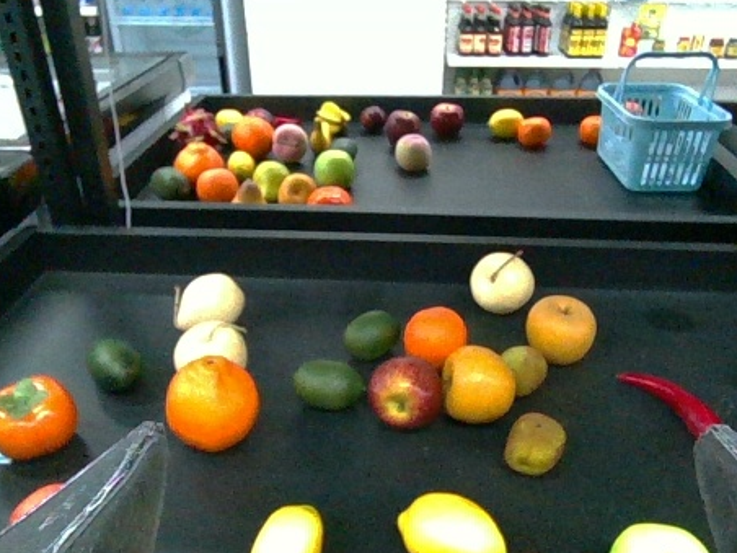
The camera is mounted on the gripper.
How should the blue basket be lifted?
By its handle
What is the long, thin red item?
A chili pepper
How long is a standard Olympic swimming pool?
50 meters
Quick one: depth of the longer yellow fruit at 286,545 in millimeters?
About 534mm
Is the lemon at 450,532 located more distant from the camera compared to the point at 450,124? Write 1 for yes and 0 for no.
0
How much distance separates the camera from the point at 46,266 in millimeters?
About 1026mm
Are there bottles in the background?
Yes, on a shelf
